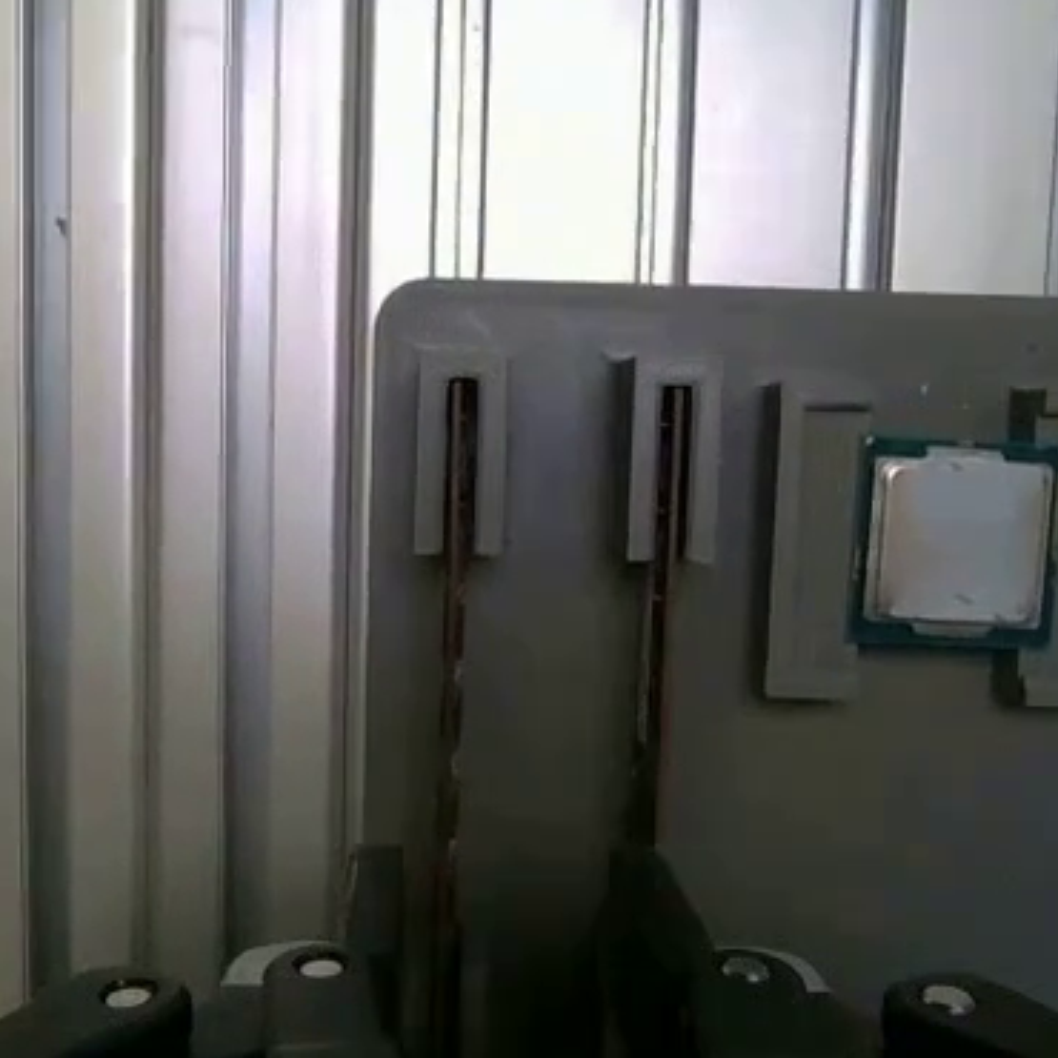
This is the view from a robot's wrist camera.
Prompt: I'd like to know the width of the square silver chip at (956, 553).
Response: 0.032 m

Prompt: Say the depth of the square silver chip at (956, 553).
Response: 0.199 m

